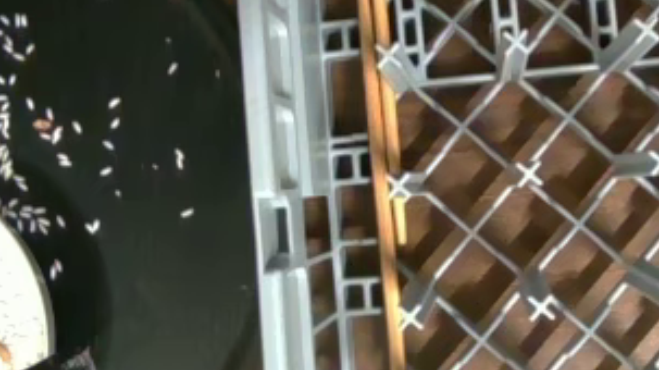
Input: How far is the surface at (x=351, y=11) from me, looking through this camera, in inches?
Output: About 14.8in.
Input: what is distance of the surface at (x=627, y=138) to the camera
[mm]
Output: That's 350mm.
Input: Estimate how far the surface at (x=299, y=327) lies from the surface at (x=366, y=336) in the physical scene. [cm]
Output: My estimate is 8.6cm.
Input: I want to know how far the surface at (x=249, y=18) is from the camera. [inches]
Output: Depth: 11.6in.
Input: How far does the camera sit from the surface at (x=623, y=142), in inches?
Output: About 13.8in from the camera.
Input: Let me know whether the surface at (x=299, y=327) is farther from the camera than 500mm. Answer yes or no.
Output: No.
